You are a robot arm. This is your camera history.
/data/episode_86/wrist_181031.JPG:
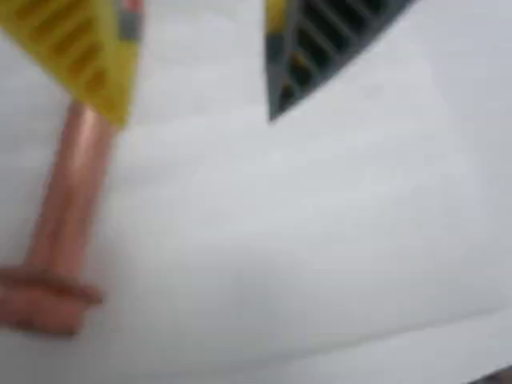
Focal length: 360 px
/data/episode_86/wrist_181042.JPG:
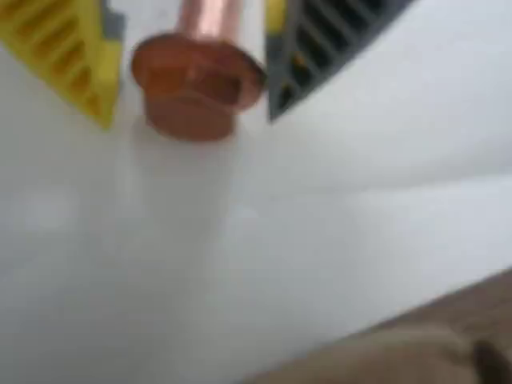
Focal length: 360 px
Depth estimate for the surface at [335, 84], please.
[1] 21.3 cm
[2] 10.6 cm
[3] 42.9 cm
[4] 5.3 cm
[2] 10.6 cm
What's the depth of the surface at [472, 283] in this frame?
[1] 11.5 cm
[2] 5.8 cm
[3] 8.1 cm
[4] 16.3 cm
[1] 11.5 cm
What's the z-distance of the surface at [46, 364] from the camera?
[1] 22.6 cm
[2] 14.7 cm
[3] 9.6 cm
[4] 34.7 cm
[2] 14.7 cm
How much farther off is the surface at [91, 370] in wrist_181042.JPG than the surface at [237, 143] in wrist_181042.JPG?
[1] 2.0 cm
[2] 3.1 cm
[2] 3.1 cm
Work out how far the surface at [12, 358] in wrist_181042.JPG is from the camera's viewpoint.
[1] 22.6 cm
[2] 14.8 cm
[2] 14.8 cm
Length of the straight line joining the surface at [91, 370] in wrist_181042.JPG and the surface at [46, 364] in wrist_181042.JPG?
2.0 cm.
